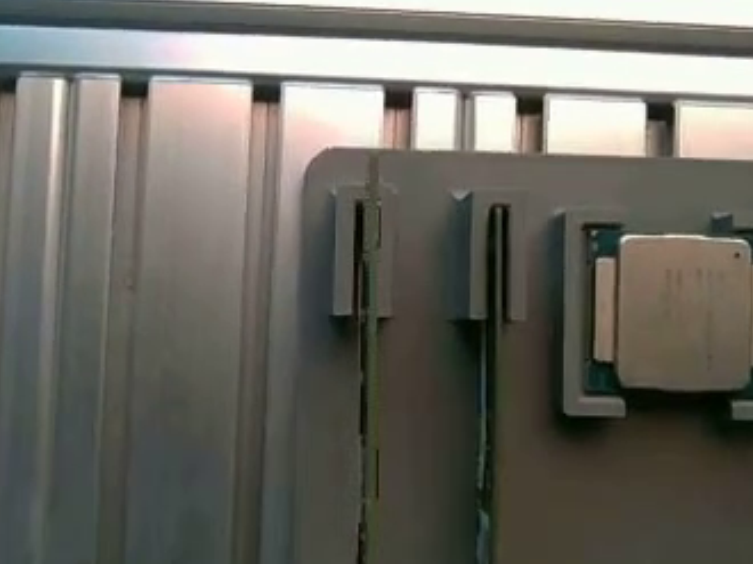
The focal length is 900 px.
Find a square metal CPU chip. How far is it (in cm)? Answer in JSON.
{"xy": [685, 288], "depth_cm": 24.7}
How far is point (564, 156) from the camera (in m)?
0.264
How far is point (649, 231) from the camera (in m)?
0.262
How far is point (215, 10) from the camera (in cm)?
27.3
